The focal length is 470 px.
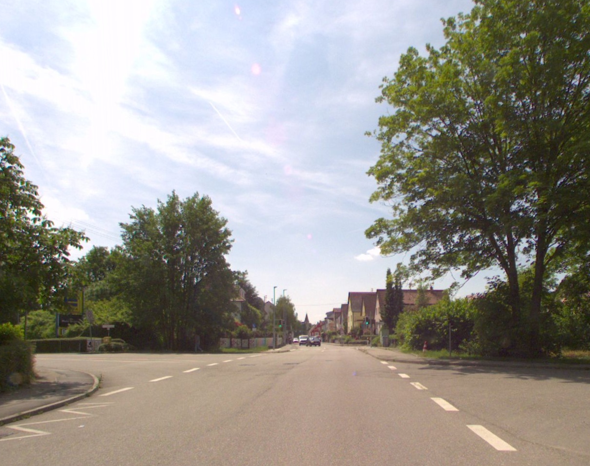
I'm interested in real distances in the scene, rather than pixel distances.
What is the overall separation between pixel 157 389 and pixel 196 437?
6595mm

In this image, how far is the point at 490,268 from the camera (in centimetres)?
2444

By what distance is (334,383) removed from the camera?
12865mm

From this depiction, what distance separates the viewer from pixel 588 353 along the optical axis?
2104 cm

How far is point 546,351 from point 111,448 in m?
18.8

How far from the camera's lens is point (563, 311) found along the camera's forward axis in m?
22.9

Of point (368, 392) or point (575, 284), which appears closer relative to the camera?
point (368, 392)

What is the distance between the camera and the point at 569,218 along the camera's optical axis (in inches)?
658

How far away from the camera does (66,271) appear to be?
592 inches

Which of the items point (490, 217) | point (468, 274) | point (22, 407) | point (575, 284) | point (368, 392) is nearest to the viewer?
point (22, 407)

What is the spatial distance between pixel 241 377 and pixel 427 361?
29.1ft

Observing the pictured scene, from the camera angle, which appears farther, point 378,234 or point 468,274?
point 468,274

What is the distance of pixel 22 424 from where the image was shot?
830cm

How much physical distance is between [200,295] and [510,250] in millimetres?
31979

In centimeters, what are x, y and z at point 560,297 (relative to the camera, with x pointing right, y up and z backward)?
(1613, -376, -2702)

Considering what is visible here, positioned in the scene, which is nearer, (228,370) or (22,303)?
(22,303)

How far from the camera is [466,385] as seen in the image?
11.7 meters

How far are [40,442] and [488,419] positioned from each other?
6.96 m

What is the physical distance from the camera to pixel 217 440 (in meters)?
6.14

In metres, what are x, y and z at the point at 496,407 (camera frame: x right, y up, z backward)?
(3.97, -3.33, -8.49)

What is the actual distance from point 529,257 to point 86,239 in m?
17.7

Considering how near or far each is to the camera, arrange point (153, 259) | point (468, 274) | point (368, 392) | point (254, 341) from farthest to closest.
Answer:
point (254, 341) → point (153, 259) → point (468, 274) → point (368, 392)

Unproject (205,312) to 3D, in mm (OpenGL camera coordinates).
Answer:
(-7921, -7198, -43232)
